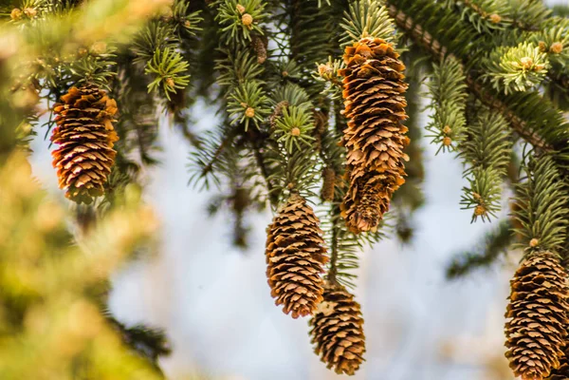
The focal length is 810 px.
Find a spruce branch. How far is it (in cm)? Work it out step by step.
Pixel: (448, 104)
Opposite edges: (444, 151), (449, 56)
Size in the image = √((449 − 444)² + (151 − 56)²) = 95 px
Actual size ≈ 5.7 cm
Depth = focal length × actual size ÷ size in the image = 810 × 5.7 ÷ 95 = 48.6 cm
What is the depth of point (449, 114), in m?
0.48
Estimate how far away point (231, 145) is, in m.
0.53
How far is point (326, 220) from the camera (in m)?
0.52
